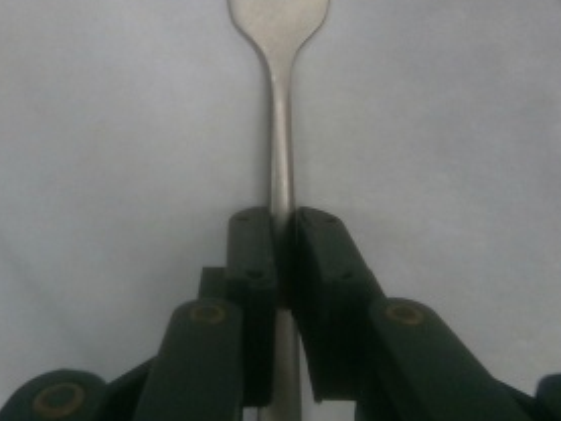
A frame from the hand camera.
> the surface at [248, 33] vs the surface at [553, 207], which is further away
The surface at [553, 207].
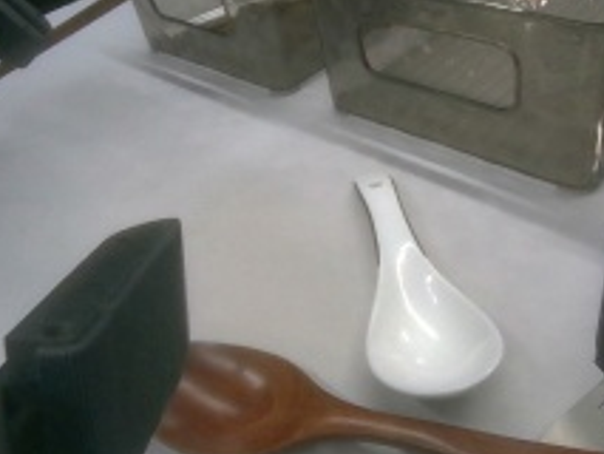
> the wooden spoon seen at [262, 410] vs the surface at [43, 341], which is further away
The wooden spoon seen at [262, 410].
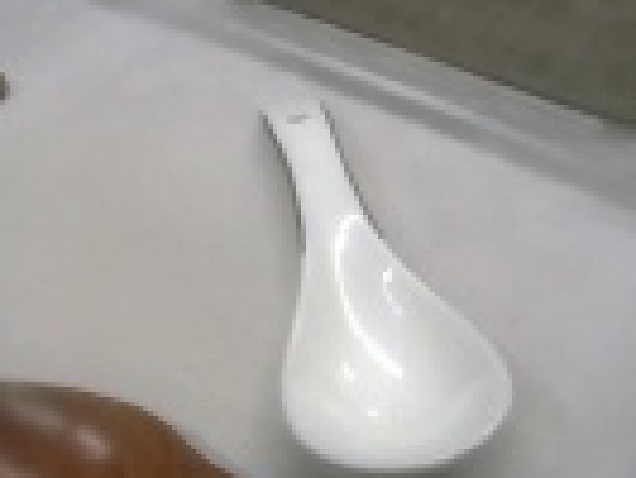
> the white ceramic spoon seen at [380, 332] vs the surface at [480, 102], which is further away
The surface at [480, 102].
